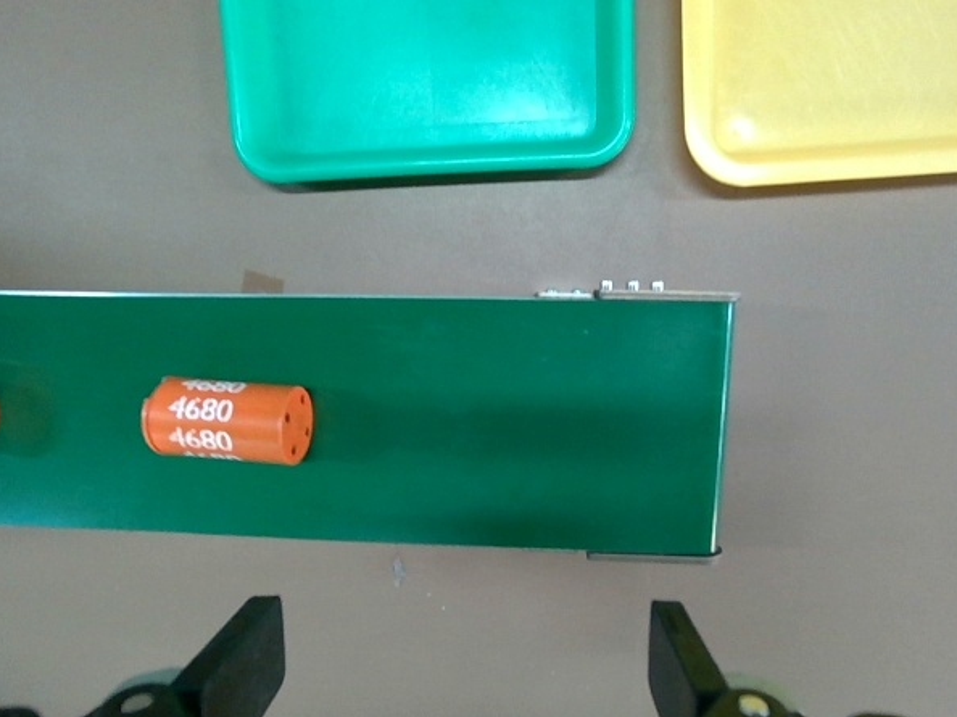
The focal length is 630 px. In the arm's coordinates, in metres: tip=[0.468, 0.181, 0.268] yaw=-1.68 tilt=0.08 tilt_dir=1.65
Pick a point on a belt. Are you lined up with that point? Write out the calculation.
Belt: at (479, 418)
Where the gripper would land: (519, 445)
Error right in the image ≈ -0.024 m
Error up in the image ≈ 0.015 m
Image right, in the arm's axes = (cos(yaw), sin(yaw)) = (cos(-1.68), sin(-1.68)) = (-0.109, -0.994)
Image up, in the arm's axes = (-sin(yaw), cos(yaw)) = (0.994, -0.109)
Move = error right · image right + error up · image up = -0.024 · (-0.109, -0.994) + 0.015 · (0.994, -0.109) = (0.018, 0.022) m
Goal = tip + move = (0.468, 0.181) + (0.018, 0.022) = (0.486, 0.203) m
Length of the move = √(0.018² + 0.022²) = 0.028 m
Lined up (within 0.02 m)? 0.028 ≥ 0.02, so no
